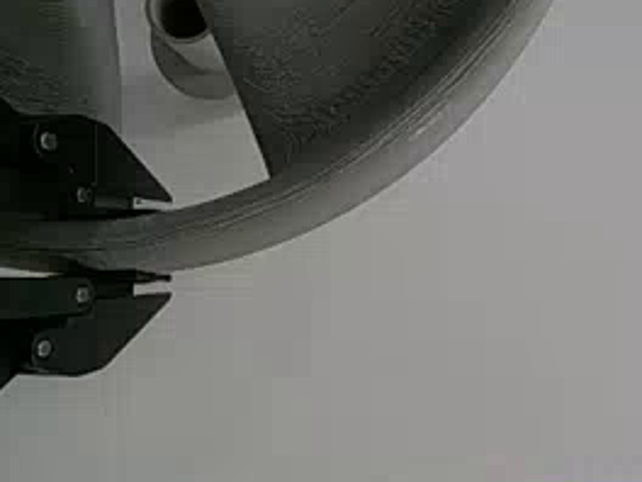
**Question:** Distance of the round hollow peg located at <190, 52> from the lens?
**Answer:** Roughly 26.6 centimetres from the viewpoint.

**Question:** If you stretched a string from pixel <166, 227> straight to the round hollow peg located at <190, 52>, how long would it be?
**Answer:** About 16.8 centimetres apart.

**Question:** Range to pixel <241, 281>?
**Answer:** Depth: 37.7 centimetres.

**Question:** For this image, determine the depth of pixel <441, 376>.
**Answer:** The camera is 36.0 centimetres from pixel <441, 376>.

**Question:** What distance is pixel <200, 132> from the camera at?
**Answer:** It's roughly 38.0 centimetres from the lens.

